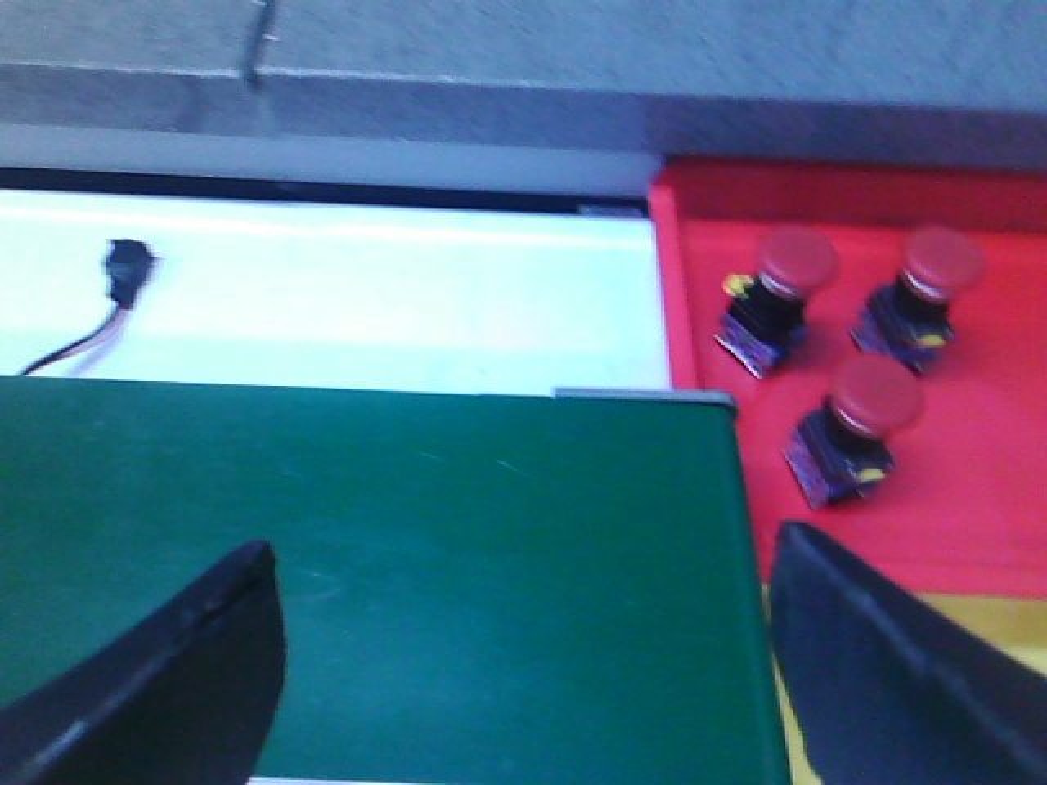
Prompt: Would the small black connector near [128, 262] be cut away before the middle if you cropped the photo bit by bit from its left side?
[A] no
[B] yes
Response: [B] yes

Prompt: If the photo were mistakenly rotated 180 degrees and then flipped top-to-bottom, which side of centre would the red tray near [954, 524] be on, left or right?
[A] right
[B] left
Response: [B] left

